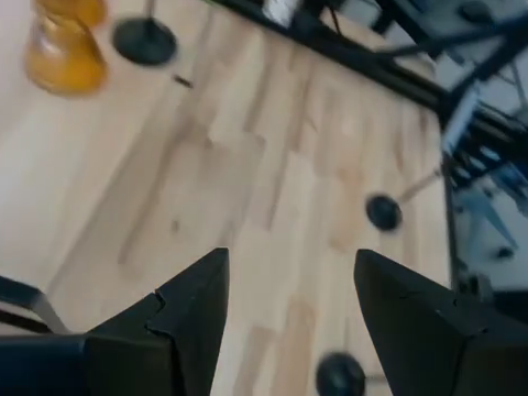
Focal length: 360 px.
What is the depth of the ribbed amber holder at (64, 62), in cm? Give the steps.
True size ≈ 6.2 cm
Edge pixels: (57, 92), (77, 21)
Size in the image = √((77 − 57)² + (92 − 21)²) = 74 px
Distance = focal length × true size / size in the image = 360 × 6.2 / 74 = 30.2 cm
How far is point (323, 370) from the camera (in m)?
0.430
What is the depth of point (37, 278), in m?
0.240
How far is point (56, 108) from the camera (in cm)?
30.3
